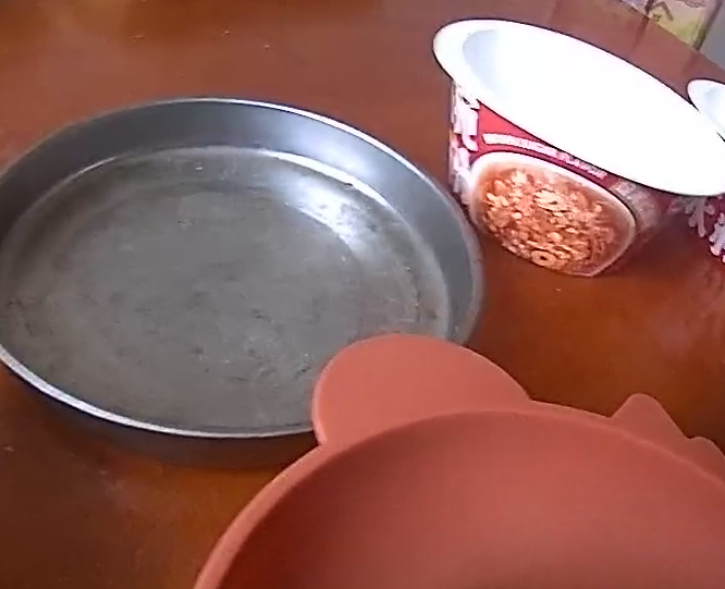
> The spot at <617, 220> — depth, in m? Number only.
0.195
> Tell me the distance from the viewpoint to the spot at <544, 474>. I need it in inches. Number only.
5.2
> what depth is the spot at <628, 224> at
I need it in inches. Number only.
7.8
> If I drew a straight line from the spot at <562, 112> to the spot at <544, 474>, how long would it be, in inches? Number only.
7.0
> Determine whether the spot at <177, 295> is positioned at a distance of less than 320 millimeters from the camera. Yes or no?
Yes
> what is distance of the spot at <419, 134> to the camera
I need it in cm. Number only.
26.8
